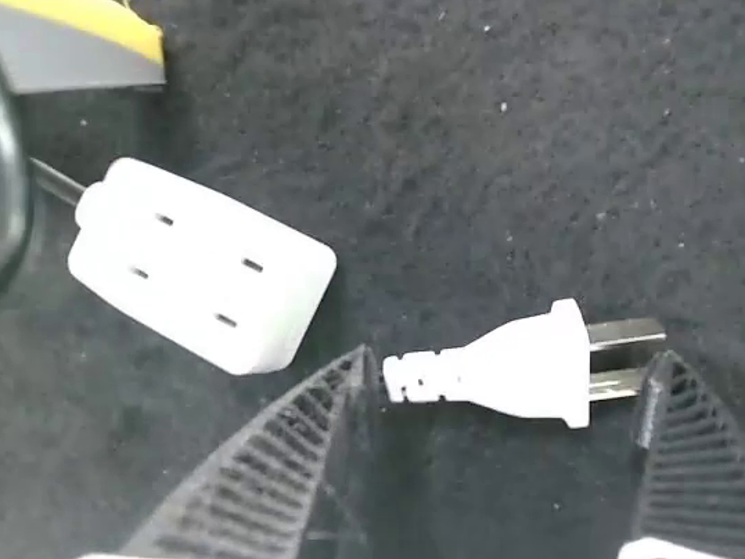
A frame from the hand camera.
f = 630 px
Right or left? Which way must the loose two-prong plug be moved for it to appear horizontally centred in the photo?

Left

Taking the outlet socket as the fixed target, in which direction, right or left, must the loose two-prong plug travel within the frame?

Left

Does the outlet socket measure under 7 cm across?

Yes

